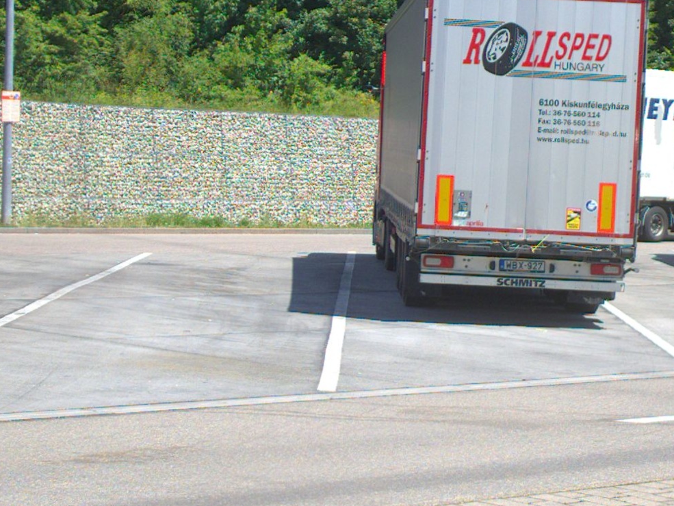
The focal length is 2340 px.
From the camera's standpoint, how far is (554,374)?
21170 millimetres

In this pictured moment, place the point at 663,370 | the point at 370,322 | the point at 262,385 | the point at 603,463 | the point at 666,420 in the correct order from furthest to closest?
the point at 370,322, the point at 663,370, the point at 262,385, the point at 666,420, the point at 603,463

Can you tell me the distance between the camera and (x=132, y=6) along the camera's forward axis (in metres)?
55.6

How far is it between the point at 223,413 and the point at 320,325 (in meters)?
8.47

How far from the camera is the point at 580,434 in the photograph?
610 inches

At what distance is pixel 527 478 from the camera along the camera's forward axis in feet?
42.0

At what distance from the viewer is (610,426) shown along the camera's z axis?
52.6 ft

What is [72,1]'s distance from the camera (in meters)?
53.2

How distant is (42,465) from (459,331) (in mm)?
12909

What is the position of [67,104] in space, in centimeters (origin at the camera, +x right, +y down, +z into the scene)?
(-574, -314, 4997)

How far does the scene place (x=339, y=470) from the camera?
13.1 metres

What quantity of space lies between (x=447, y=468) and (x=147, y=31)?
42915 mm

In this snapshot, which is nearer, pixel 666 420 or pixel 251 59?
pixel 666 420

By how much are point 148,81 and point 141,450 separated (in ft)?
132

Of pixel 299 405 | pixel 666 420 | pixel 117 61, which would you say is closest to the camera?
pixel 666 420

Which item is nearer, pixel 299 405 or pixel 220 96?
pixel 299 405

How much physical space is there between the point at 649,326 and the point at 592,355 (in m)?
4.04

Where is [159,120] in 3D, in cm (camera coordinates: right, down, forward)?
(-390, -289, 5165)

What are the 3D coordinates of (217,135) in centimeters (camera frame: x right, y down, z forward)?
(-269, -262, 5280)

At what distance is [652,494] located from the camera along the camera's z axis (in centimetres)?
1104

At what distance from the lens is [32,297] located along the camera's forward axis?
91.0 feet

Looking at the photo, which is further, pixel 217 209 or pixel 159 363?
pixel 217 209

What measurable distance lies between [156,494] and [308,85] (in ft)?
153
